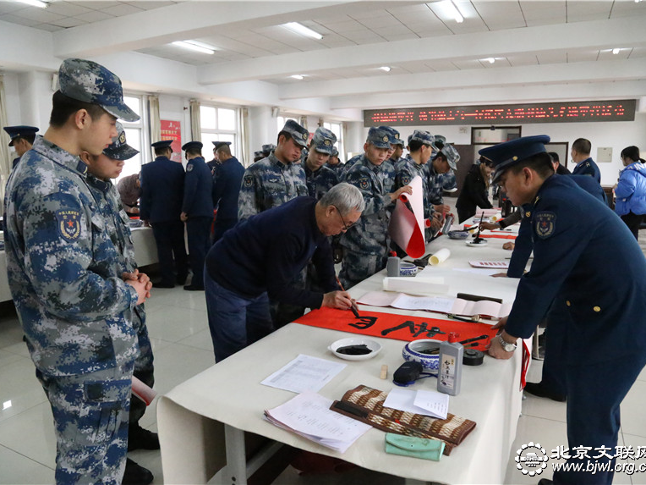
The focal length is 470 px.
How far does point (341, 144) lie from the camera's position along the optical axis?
17010 mm

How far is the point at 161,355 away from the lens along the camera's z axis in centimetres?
349

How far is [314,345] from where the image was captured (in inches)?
71.7

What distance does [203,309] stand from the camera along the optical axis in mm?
4603

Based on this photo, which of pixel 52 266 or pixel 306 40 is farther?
pixel 306 40

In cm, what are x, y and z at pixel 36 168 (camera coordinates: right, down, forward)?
(-78, -20, 127)

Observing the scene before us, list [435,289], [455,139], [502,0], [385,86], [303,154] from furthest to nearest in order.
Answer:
1. [455,139]
2. [385,86]
3. [502,0]
4. [303,154]
5. [435,289]

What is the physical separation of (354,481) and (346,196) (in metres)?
1.22

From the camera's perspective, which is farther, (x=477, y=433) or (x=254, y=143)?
(x=254, y=143)

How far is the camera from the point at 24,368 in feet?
10.7

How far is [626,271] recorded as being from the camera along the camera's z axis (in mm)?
1561

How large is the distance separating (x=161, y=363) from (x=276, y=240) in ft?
6.27

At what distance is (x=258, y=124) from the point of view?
39.3 feet

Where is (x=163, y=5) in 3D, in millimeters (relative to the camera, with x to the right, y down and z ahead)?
(-1977, -2937, 5807)

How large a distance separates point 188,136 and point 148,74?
2273 mm

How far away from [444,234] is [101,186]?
3371 mm

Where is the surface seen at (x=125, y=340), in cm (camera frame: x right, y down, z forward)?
(-62, 31, 146)

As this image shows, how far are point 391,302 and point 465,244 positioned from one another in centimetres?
186

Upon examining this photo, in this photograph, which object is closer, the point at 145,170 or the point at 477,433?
the point at 477,433

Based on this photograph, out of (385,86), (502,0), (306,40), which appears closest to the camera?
(502,0)

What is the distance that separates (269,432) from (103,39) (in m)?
6.68

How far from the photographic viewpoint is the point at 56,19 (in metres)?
6.20

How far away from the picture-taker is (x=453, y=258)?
11.2 feet
